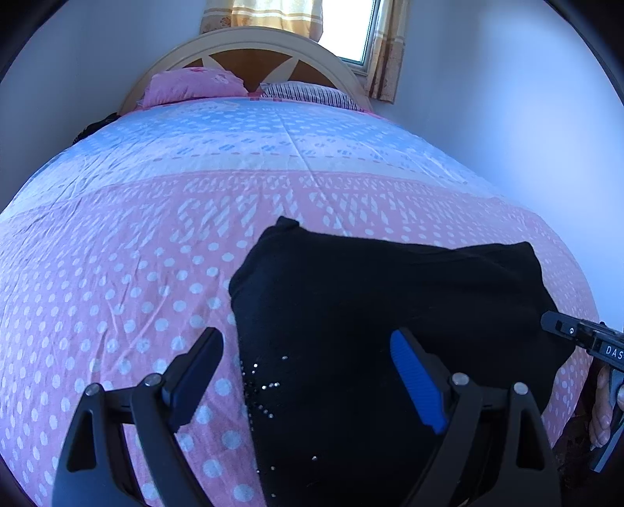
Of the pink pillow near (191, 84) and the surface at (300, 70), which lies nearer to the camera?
That's the pink pillow near (191, 84).
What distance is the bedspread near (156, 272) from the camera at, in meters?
Close to 0.160 m.
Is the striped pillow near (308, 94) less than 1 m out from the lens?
no
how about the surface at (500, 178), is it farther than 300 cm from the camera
no
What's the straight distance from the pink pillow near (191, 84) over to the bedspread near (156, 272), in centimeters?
Estimated: 129.2 cm.
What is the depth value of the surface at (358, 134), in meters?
Its depth is about 0.618 m.
